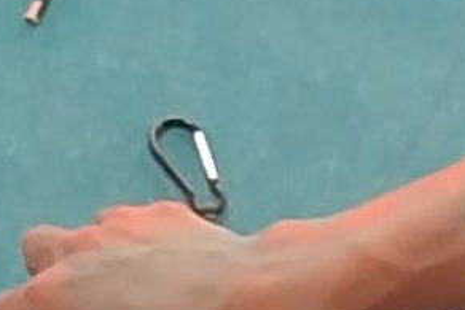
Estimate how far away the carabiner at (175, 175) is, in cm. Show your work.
Endpoints: (155, 123), (225, 215)
True size ≈ 5.8 cm
Size in the image = √((225 - 155)² + (215 - 123)²) = 116 px
Focal length ≈ 1120 px
Distance = focal length × true size / size in the image = 1120 × 5.8 / 116 = 56.0 cm
